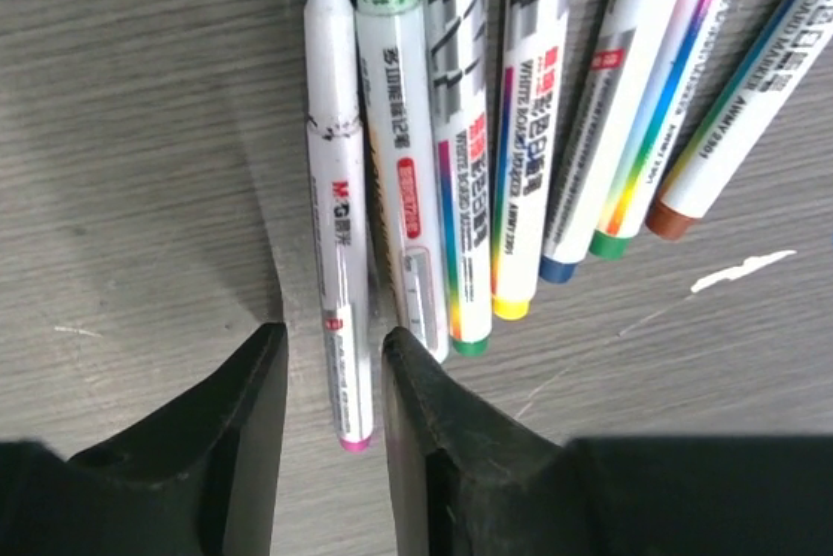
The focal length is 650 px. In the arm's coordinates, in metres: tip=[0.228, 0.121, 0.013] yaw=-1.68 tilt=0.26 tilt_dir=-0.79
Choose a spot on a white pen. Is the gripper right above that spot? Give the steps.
White pen: at (634, 8)
Spot straight below the gripper: (331, 341)
Error right in the picture ≈ 0.052 m
Error up in the picture ≈ 0.073 m
Picture right, in the arm's axes = (cos(yaw), sin(yaw)) = (cos(-1.68), sin(-1.68)) = (-0.109, -0.994)
Picture up, in the arm's axes = (-sin(yaw), cos(yaw)) = (0.994, -0.109)
Move = error right * picture right + error up * picture up = 0.052 * (-0.109, -0.994) + 0.073 * (0.994, -0.109) = (0.067, -0.060) m
Target = tip + move = (0.228, 0.121) + (0.067, -0.060) = (0.295, 0.061) m
Distance to move = sqrt(0.067^2 + (-0.060)^2) = 0.090 m
Lined up (within 0.02 m)? 0.090 >= 0.02, so no
